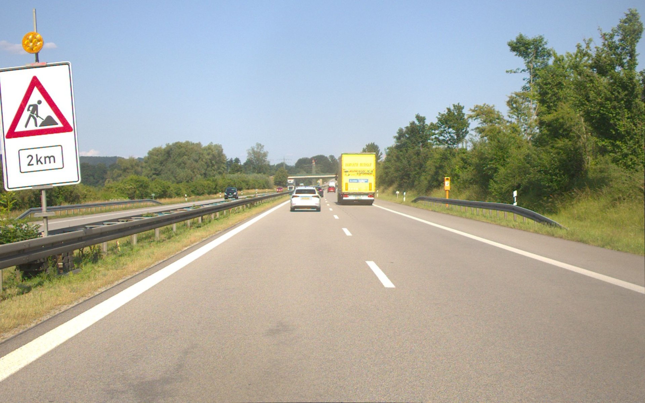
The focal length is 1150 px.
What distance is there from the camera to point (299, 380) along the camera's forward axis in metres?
8.85

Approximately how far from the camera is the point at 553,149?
5611 cm

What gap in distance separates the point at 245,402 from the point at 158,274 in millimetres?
10899

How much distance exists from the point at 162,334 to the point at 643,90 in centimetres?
3888

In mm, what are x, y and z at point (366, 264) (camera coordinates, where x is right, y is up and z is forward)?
(867, -1248, 21643)

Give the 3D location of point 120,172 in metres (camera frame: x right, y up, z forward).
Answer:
(-3.29, 0.41, 18.93)

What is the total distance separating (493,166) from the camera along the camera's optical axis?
78261mm

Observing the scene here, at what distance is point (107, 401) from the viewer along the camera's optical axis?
26.3 ft

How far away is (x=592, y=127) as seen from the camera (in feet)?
184

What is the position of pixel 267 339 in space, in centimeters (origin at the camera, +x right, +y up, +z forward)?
(-51, -136, 1116)

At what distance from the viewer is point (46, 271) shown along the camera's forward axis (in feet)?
58.6

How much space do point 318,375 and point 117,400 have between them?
1.77m

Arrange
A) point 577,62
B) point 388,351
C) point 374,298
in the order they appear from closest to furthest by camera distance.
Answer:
point 388,351 < point 374,298 < point 577,62

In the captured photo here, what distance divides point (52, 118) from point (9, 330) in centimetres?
769

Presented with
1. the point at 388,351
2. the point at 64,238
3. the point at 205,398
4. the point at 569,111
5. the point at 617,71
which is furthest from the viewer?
the point at 569,111

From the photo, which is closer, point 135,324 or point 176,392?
point 176,392

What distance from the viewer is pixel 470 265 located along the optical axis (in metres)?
21.3

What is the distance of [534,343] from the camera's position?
36.3 feet

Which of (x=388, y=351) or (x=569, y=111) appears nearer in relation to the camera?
(x=388, y=351)

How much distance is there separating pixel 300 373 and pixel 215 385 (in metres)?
0.82

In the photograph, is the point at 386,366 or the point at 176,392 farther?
the point at 386,366

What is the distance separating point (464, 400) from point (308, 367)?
1.70 m

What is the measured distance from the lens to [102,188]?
61.5 feet
